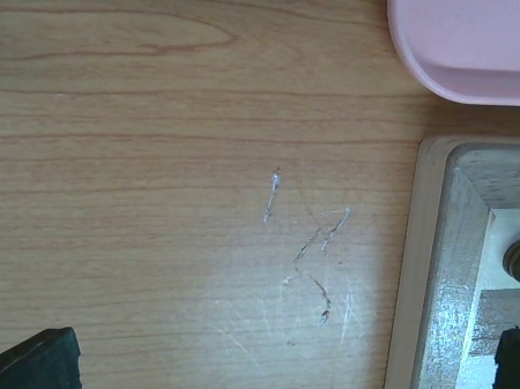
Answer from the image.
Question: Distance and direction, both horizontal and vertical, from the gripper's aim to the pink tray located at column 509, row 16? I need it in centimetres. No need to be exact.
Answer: right 8 / up 6

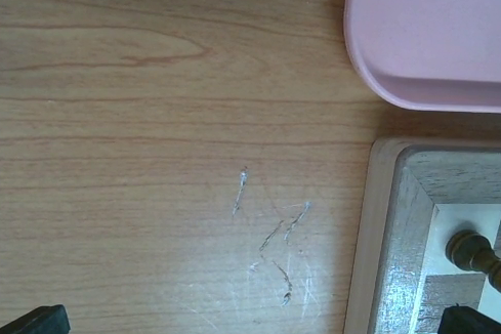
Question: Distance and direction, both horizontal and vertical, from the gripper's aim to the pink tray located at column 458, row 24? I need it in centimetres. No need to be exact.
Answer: right 8 / up 6

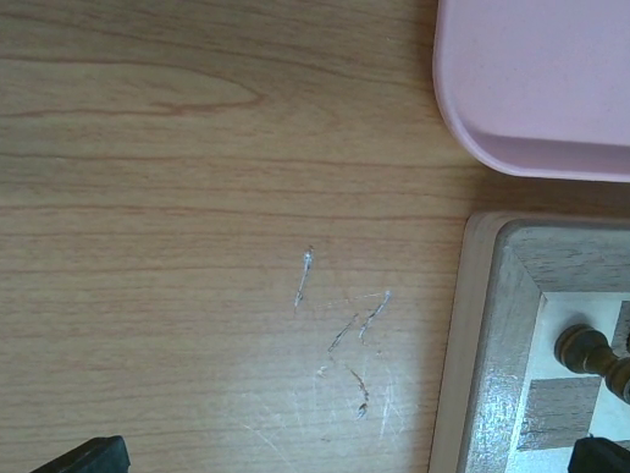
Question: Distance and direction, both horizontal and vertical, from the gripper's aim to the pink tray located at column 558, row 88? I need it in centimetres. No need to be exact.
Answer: right 7 / up 7

